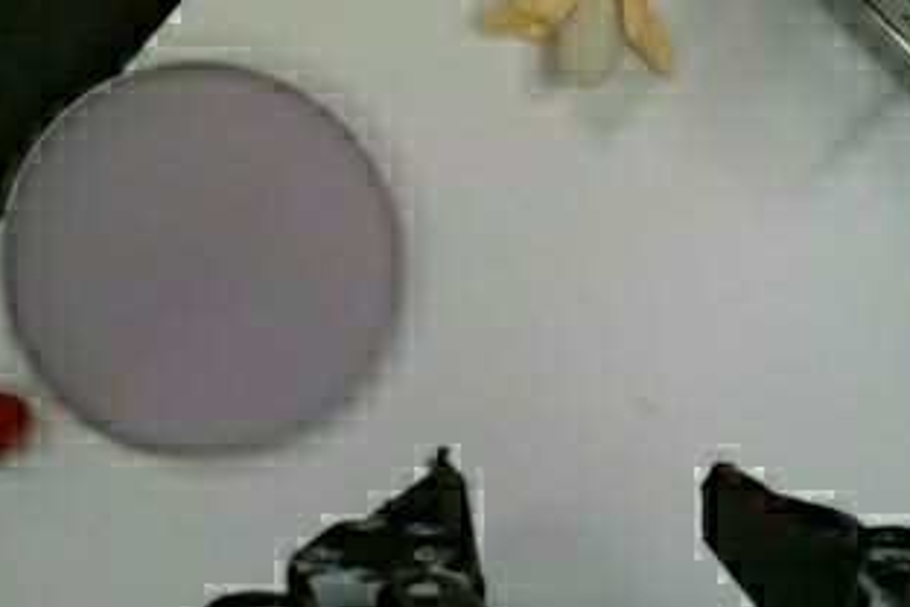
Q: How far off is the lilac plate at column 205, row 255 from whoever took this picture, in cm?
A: 47.6cm
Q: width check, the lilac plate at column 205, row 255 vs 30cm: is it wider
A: no
